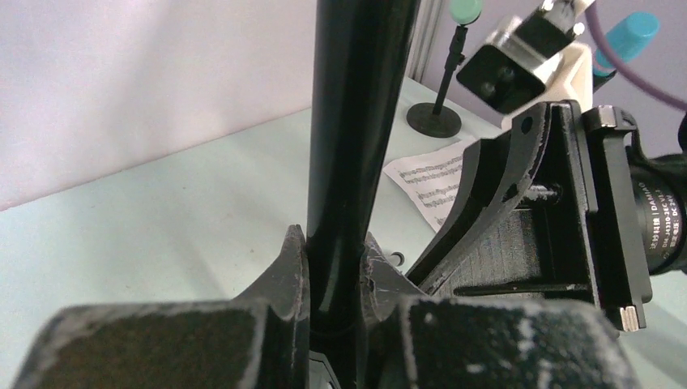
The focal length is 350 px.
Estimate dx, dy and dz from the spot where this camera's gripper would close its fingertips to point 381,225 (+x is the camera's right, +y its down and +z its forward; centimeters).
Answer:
(5.5, 2.6, 35.9)

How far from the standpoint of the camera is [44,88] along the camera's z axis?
417 mm

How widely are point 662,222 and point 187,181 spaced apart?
540mm

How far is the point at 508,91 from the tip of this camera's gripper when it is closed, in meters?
0.127

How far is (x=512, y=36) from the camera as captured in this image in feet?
0.564

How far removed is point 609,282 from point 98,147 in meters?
0.593

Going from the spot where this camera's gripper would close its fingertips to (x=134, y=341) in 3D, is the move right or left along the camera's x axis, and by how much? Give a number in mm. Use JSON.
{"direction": "left", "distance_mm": 18}

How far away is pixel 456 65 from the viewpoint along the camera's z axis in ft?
2.089

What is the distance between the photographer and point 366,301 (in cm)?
7.8

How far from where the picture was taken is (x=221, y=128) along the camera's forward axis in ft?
2.011

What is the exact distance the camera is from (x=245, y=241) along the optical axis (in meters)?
0.465

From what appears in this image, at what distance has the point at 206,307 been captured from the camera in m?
0.034

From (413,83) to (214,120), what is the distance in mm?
486

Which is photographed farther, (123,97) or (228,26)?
(228,26)

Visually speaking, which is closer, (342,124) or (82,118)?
(342,124)

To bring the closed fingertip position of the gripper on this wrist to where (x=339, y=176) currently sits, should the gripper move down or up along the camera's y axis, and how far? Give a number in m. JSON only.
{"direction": "up", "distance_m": 0.022}

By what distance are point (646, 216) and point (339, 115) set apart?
15.3cm

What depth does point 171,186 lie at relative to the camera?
521mm

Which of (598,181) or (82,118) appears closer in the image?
(598,181)

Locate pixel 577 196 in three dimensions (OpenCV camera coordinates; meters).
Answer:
(0.092, 0.000, 0.137)

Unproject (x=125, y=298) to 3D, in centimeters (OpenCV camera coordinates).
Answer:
(-24.9, 11.7, 39.1)

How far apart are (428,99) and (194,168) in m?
0.527

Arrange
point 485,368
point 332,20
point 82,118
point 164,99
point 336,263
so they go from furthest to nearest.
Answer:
point 164,99 → point 82,118 → point 336,263 → point 332,20 → point 485,368

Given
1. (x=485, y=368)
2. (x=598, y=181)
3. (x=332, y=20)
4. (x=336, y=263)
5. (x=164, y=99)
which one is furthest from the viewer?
(x=164, y=99)

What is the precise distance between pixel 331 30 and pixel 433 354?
0.190 ft

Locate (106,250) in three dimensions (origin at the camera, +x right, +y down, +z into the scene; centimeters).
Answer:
(-29.9, 6.9, 43.2)

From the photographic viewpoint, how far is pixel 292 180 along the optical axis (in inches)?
21.98
